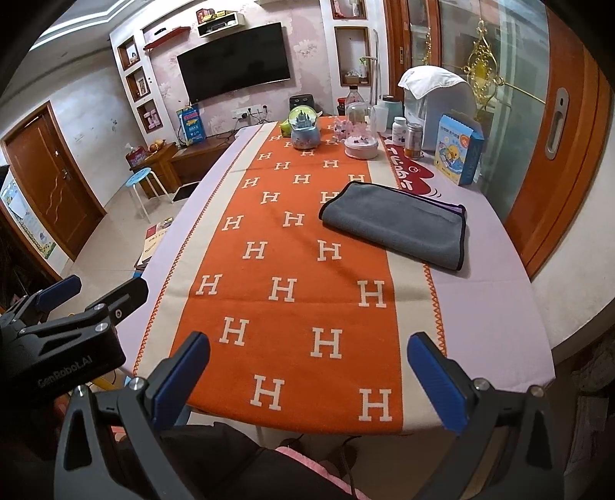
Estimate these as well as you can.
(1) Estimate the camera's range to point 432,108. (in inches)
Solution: 21.0
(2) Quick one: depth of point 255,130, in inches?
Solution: 38.3
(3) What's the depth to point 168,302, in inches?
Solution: 16.2
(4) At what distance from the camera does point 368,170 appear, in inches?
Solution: 24.1
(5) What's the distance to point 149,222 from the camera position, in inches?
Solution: 78.2
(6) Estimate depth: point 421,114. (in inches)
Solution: 23.1
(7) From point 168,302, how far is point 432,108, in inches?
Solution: 34.4
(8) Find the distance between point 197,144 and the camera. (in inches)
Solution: 85.4
